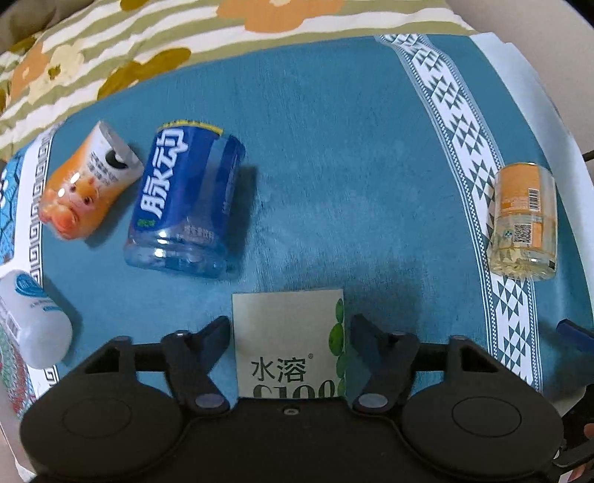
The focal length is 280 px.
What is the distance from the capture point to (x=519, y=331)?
0.582 feet

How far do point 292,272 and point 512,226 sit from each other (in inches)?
6.44

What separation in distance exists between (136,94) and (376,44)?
0.830 ft

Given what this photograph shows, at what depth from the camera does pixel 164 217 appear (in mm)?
130

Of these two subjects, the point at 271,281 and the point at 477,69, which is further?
the point at 477,69

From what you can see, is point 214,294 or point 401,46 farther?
point 401,46

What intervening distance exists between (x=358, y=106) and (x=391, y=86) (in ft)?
0.151

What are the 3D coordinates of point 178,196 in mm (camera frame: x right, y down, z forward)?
(-58, -32, 132)

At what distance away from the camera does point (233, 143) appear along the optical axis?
0.151 metres

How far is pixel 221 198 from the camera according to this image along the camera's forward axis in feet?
0.487

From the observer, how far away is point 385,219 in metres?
0.191

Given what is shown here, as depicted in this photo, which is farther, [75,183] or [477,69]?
[477,69]

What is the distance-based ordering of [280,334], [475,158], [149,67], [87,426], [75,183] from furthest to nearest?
1. [149,67]
2. [475,158]
3. [75,183]
4. [280,334]
5. [87,426]

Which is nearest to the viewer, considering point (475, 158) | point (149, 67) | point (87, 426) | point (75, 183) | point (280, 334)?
point (87, 426)

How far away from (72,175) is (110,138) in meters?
0.039

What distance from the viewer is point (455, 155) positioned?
0.196 meters

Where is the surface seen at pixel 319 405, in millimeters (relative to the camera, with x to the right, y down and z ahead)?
(7, 36, 61)

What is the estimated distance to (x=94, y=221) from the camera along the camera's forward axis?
0.170 metres

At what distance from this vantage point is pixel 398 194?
7.58 inches

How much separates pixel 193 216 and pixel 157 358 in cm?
7.5

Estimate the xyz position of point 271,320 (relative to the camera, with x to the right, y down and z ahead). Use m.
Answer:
(-0.009, 0.027, 0.121)

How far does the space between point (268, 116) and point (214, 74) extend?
80mm

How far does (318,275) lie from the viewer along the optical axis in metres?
0.187
